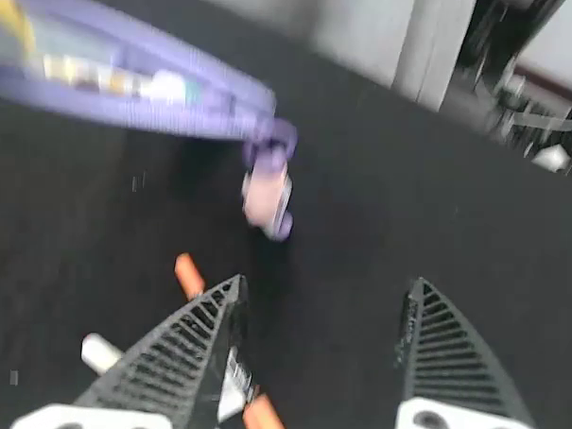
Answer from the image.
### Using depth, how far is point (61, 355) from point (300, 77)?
My estimate is 0.269 m.

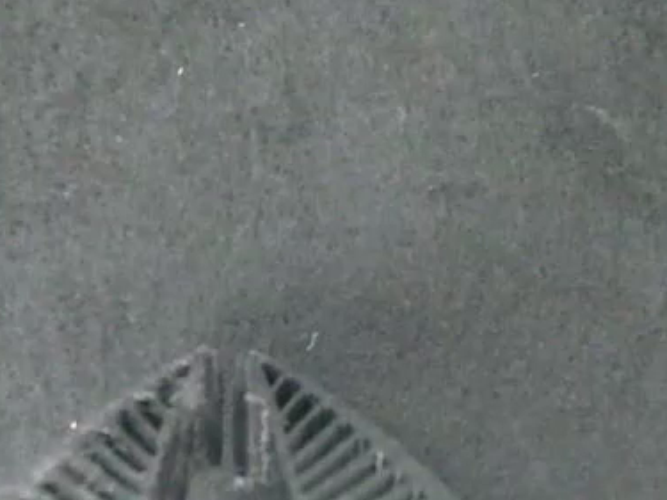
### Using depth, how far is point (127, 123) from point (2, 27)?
My estimate is 0.027 m.

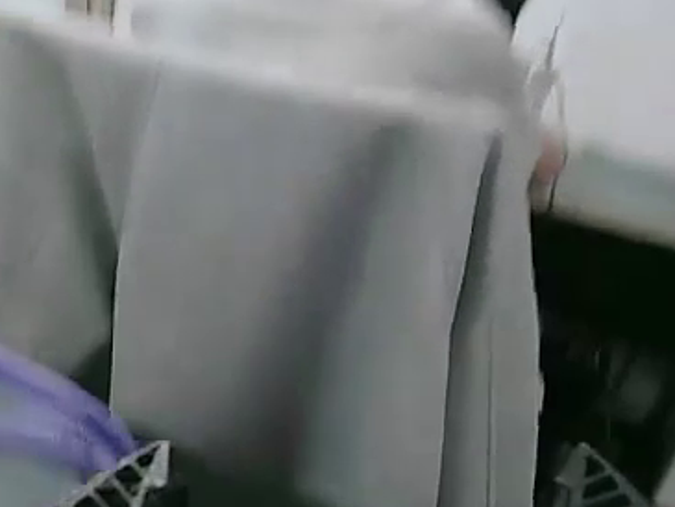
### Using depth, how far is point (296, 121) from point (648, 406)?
My estimate is 1.274 m.

